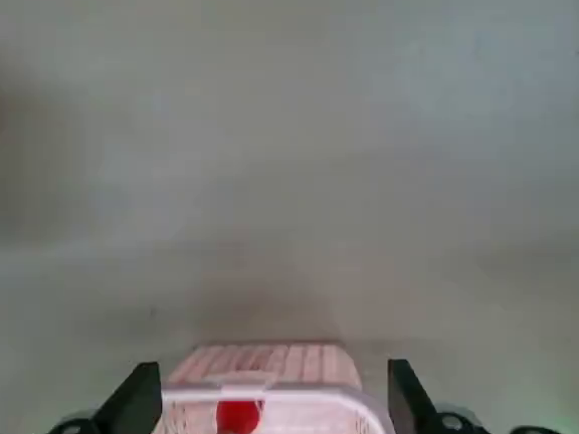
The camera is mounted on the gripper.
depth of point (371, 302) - 51.9 centimeters
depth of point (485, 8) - 44.9 centimeters
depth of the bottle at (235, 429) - 41.4 centimeters
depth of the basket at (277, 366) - 45.5 centimeters
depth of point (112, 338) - 56.1 centimeters
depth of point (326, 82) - 47.8 centimeters
